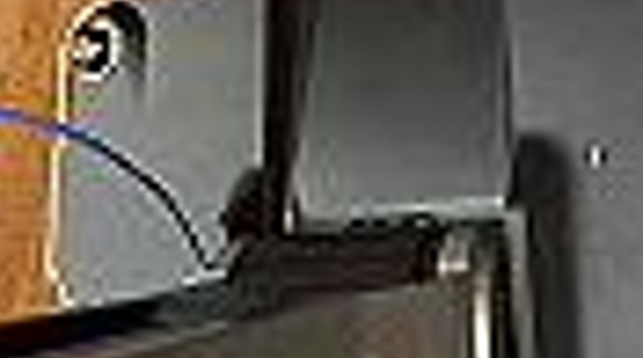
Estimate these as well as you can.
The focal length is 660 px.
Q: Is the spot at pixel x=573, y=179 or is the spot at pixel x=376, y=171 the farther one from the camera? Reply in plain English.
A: The spot at pixel x=376, y=171, by depth.
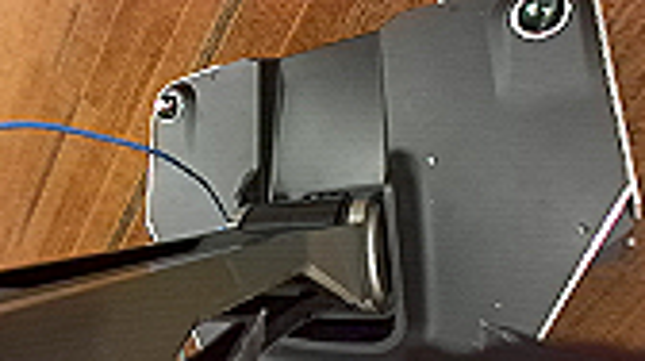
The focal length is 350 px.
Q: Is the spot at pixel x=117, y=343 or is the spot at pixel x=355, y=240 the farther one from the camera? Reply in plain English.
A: The spot at pixel x=355, y=240, by depth.
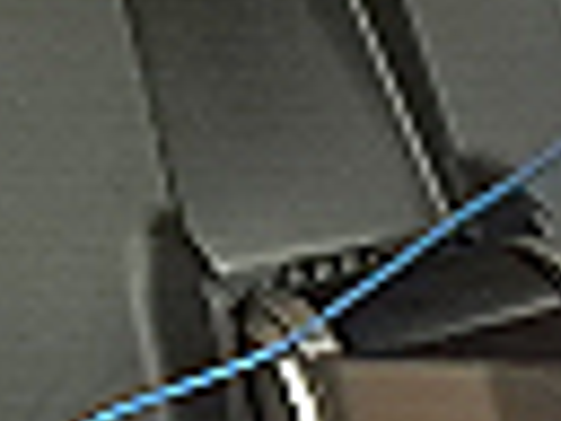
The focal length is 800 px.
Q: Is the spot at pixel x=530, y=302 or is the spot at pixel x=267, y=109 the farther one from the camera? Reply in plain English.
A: The spot at pixel x=267, y=109, by depth.
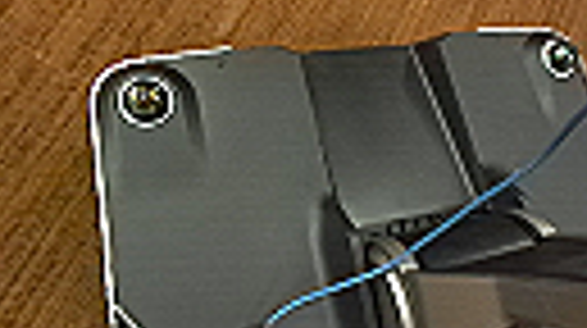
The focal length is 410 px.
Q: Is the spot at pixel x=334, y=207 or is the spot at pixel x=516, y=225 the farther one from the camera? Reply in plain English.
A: The spot at pixel x=334, y=207, by depth.
